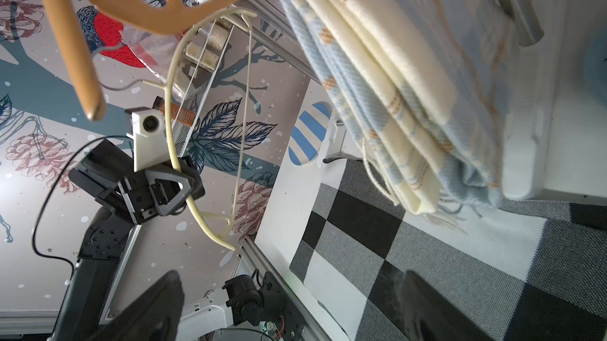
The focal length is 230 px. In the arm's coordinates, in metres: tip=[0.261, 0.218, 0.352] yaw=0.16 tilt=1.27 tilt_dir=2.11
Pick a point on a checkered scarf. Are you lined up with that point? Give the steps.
Checkered scarf: at (458, 269)
Spot straight below the gripper: (516, 315)
Error right in the picture ≈ -0.040 m
Error up in the picture ≈ 0.052 m
Picture right, in the arm's axes = (cos(yaw), sin(yaw)) = (cos(0.16), sin(0.16)) = (0.987, 0.159)
Picture up, in the arm's axes = (-sin(yaw), cos(yaw)) = (-0.159, 0.987)
Move = error right × picture right + error up × picture up = -0.040 × (0.987, 0.159) + 0.052 × (-0.159, 0.987) = (-0.048, 0.045) m
Goal = tip + move = (0.261, 0.218) + (-0.048, 0.045) = (0.213, 0.263) m
Length of the move = √((-0.048)² + 0.045²) = 0.066 m
Lined up (within 0.02 m)? 0.066 ≥ 0.02, so no
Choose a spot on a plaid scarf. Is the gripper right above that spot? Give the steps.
Plaid scarf: at (404, 72)
Spot straight below the gripper: (516, 315)
Error right in the picture ≈ 0.058 m, after correcting for the viewing angle (in raw pixels, the point is left of the landing spot)
Error up in the picture ≈ 0.104 m
Picture right, in the arm's axes = (cos(yaw), sin(yaw)) = (cos(0.16), sin(0.16)) = (0.987, 0.159)
Picture up, in the arm's axes = (-sin(yaw), cos(yaw)) = (-0.159, 0.987)
Move = error right × picture right + error up × picture up = 0.058 × (0.987, 0.159) + 0.104 × (-0.159, 0.987) = (0.041, 0.112) m
Goal = tip + move = (0.261, 0.218) + (0.041, 0.112) = (0.302, 0.330) m
Length of the move = √(0.041² + 0.112²) = 0.119 m
Lined up (within 0.02 m)? 0.119 ≥ 0.02, so no
